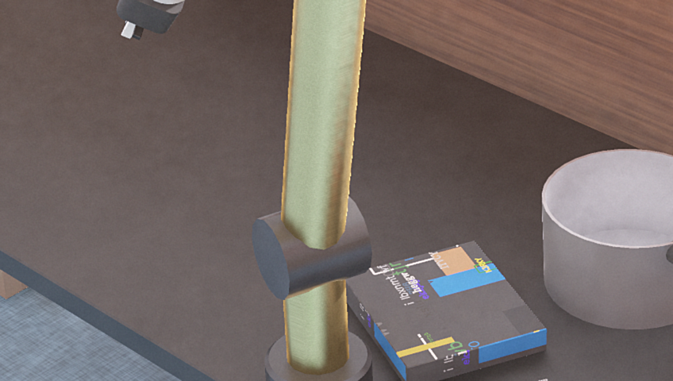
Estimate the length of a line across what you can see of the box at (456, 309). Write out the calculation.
Real size ≈ 14.4 cm
Opposite edges: (370, 334), (516, 292)
Apparent size = √((516 - 370)² + (334 - 292)²) = 152 px
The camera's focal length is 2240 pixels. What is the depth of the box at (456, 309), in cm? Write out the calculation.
Depth = focal length · real size / apparent size = 2240 · 14.4 / 152 = 212.2 cm
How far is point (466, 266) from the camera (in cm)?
216.0
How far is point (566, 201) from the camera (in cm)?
219.5
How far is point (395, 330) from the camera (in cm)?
207.8
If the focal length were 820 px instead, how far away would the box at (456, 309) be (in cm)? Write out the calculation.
Depth = focal length · real size / apparent size = 820 · 14.4 / 152 = 77.7 cm
